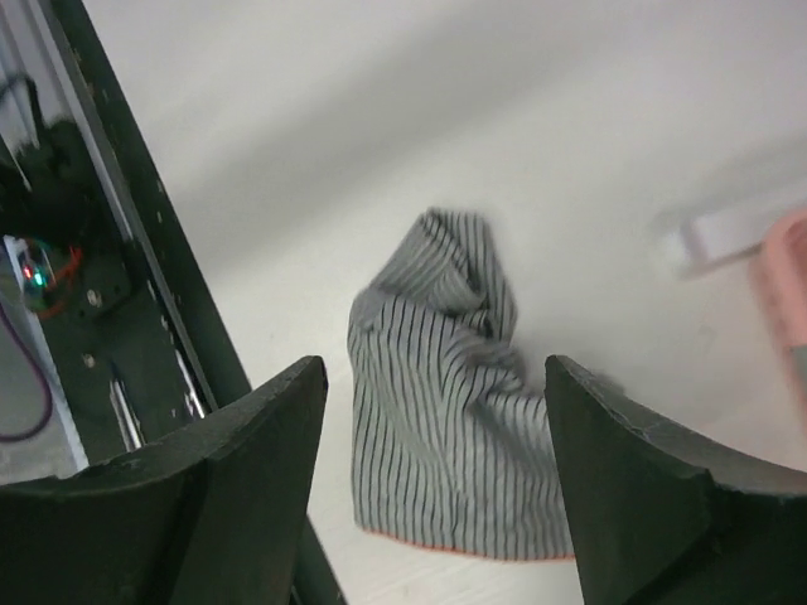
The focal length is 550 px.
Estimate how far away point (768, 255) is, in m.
0.269
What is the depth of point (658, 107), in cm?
37.5
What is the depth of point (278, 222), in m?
0.441
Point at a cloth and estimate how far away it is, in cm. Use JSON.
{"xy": [454, 460], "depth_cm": 31.9}
